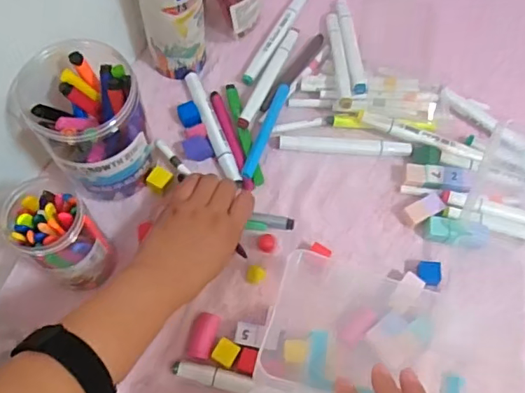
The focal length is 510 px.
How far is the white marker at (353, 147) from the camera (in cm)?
55.6
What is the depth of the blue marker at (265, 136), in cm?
56.2
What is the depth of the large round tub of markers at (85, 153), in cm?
49.5
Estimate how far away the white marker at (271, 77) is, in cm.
58.4
